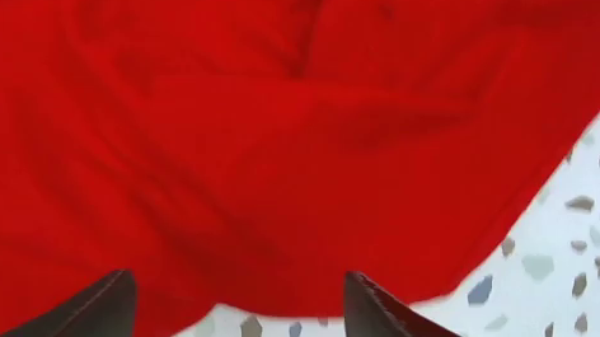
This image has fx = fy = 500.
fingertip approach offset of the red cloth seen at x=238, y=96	13.3 cm
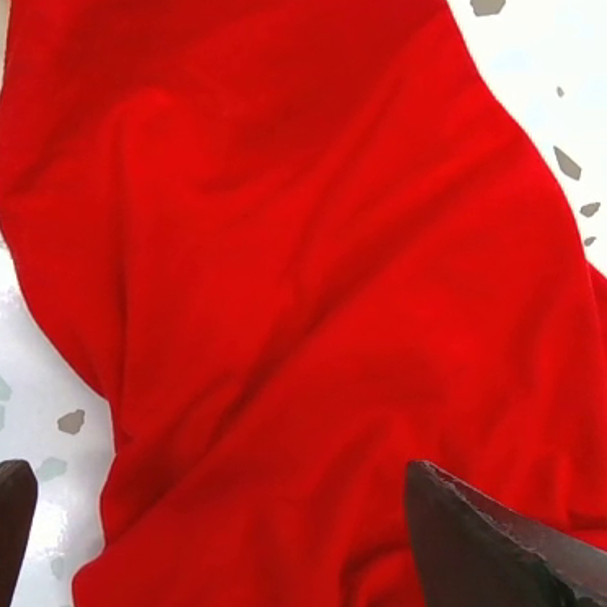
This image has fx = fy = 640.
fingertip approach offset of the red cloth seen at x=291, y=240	12.3 cm
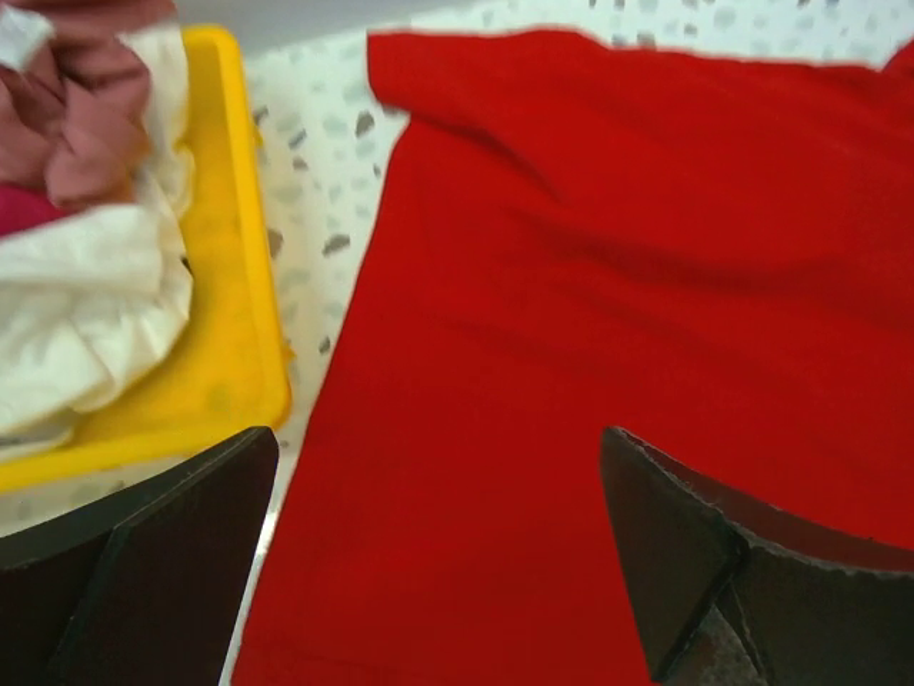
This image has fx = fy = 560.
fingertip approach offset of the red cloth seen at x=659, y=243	20.3 cm
